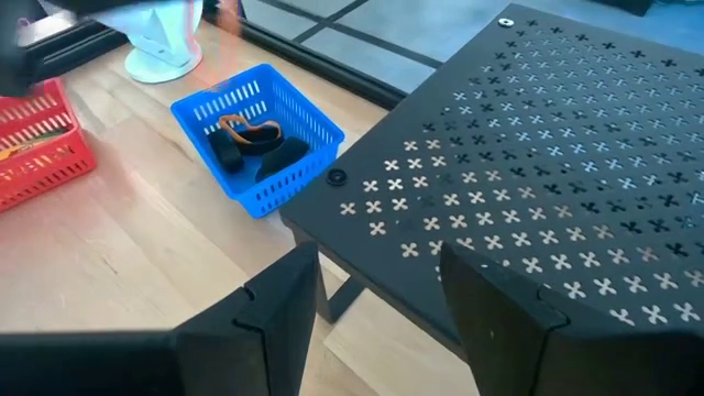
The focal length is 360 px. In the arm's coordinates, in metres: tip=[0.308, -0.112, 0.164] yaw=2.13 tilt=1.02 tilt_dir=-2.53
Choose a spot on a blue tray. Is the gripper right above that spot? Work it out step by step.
Blue tray: at (259, 139)
Spot straight below the gripper: (385, 292)
Gap right in the image ~ -0.122 m
Gap up in the image ~ 0.229 m
Image right, in the arm's axes = (cos(yaw), sin(yaw)) = (cos(2.13), sin(2.13)) = (-0.531, 0.848)
Image up, in the arm's axes = (-sin(yaw), cos(yaw)) = (-0.848, -0.531)
Move = gap right * image right + gap up * image up = -0.122 * (-0.531, 0.848) + 0.229 * (-0.848, -0.531) = (-0.129, -0.225) m
Target = tip + move = (0.308, -0.112) + (-0.129, -0.225) = (0.179, -0.337) m
Length of the move = sqrt((-0.129)**2 + (-0.225)**2) = 0.259 m
Lined up (within 0.02 m)? 0.259 >= 0.02, so no
